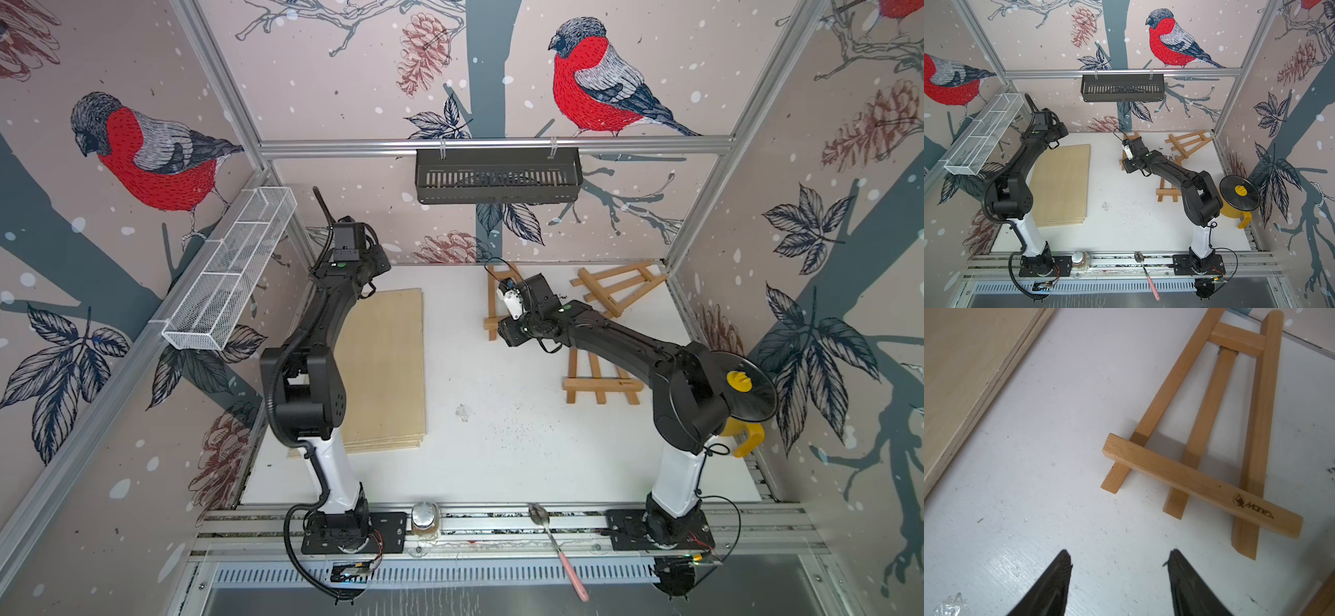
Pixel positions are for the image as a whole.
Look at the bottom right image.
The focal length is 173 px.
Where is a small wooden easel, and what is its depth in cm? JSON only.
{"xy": [1207, 479], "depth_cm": 16.2}
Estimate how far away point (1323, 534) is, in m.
0.193
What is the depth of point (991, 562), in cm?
19.8
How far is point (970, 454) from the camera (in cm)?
22.5
